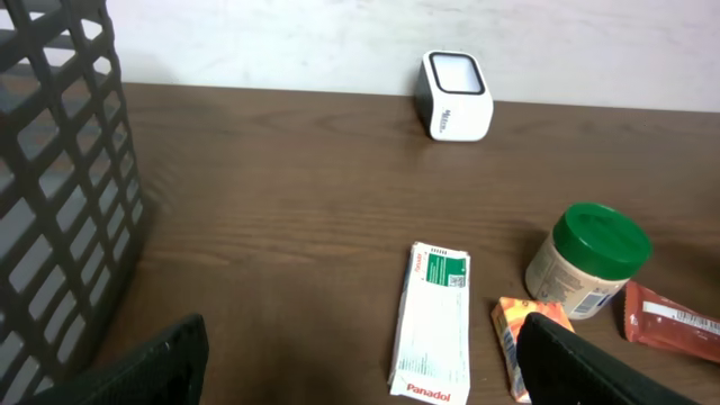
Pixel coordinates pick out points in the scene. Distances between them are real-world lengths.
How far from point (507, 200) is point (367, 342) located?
0.255 m

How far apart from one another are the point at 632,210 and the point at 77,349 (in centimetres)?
56.7

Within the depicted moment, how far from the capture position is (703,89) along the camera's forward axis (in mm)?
691

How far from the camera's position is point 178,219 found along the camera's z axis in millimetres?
359

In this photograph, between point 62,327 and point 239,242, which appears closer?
point 62,327

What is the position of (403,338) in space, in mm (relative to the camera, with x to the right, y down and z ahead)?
(30, 98, 266)

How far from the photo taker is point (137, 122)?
0.477m

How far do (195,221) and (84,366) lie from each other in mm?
155

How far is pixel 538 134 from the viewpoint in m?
0.577

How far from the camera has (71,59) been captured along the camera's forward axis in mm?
184

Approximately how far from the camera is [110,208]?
0.242 metres

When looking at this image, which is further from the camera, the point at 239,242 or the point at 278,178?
the point at 278,178

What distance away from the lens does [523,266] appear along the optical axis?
362 millimetres

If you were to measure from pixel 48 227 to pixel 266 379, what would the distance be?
6.38 inches

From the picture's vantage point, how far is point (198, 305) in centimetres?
29.3

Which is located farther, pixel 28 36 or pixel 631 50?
pixel 631 50

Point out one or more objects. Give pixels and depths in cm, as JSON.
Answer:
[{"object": "scanner", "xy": [456, 95], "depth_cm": 49.5}]

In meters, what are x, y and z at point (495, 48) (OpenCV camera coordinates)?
(0.217, -0.252, 0.593)
